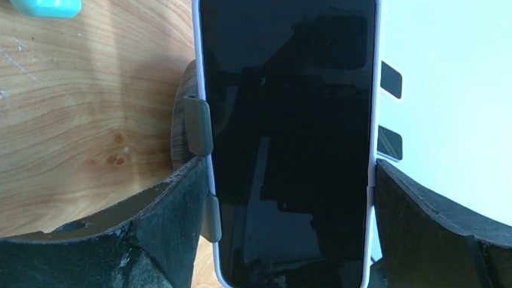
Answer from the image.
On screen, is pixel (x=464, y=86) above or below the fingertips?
above
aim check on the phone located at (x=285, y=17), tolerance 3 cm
no
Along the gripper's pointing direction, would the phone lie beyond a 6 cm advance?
no
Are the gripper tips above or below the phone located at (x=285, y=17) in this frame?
below
